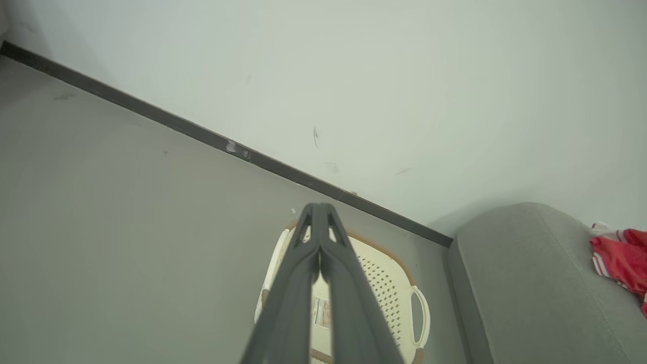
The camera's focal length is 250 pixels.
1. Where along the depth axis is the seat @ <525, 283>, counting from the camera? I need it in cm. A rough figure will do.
Around 50 cm.
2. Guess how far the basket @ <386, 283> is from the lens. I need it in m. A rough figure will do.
Somewhere near 0.52 m.
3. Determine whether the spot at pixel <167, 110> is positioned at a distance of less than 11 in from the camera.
no
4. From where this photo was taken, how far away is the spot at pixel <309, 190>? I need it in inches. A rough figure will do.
About 29 in.
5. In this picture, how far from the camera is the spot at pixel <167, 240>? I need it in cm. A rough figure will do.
Maybe 48 cm.
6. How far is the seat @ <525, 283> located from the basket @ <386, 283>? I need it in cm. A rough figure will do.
Just about 29 cm.
